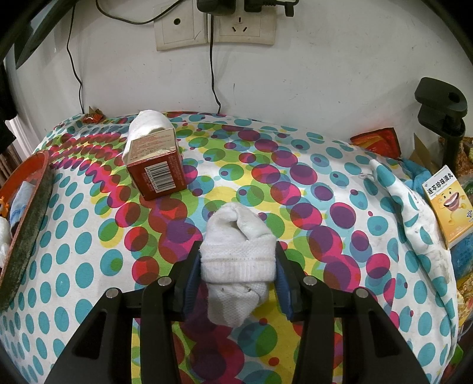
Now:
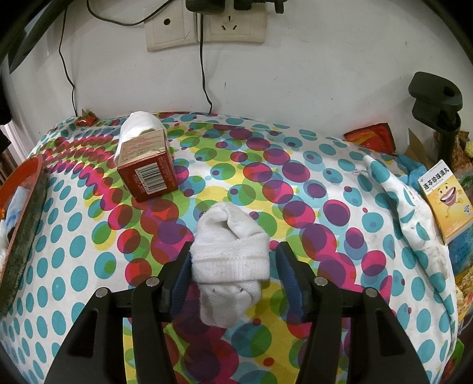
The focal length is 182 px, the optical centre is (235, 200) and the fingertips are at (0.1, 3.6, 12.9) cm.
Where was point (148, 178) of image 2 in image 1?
[157, 177]
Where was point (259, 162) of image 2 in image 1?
[267, 164]
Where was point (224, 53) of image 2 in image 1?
[233, 54]
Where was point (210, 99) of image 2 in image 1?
[219, 100]
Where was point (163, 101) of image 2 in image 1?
[171, 100]
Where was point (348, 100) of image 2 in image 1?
[355, 104]
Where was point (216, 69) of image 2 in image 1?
[225, 70]
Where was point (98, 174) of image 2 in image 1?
[105, 171]
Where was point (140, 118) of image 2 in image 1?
[149, 117]
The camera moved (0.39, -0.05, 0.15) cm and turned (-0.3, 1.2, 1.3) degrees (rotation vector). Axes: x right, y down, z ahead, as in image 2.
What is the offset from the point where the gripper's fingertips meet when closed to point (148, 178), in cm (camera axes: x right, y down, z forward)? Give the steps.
Same point in image 1: (157, 177)
Lens distortion: small
Without the rotation = (157, 177) rotated by (0.3, -1.2, -1.3) degrees = (152, 178)
Parallax in x = 152 - 148 = 4 px, too small to triangulate
Depth ≈ 13.7 cm
Right of the camera ≈ -7.2 cm
Down from the camera ≈ -1.8 cm
From the fingertips = (right, down, depth) - fingertips = (-7.2, -1.8, 13.7) - (0.1, 3.6, 12.9) = (-7.3, -5.4, 0.8) cm
Between the fingers? no
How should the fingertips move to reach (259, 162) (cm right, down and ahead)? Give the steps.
Same point in image 1: (267, 164)
Lens distortion: small
Without the rotation = (267, 164) rotated by (0.3, -1.2, -1.3) degrees = (262, 162)
Parallax in x = 262 - 259 = 3 px, too small to triangulate
Depth ≈ 18.2 cm
Right of the camera = (x - centre x) · depth / focal length = (259 - 235) · 18.2 / 182 = 2.4 cm
Down from the camera = (y - centre y) · depth / focal length = (162 - 200) · 18.2 / 182 = -3.8 cm
From the fingertips = (right, down, depth) - fingertips = (2.4, -3.8, 18.2) - (0.1, 3.6, 12.9) = (2.3, -7.4, 5.3) cm
Between the fingers? no
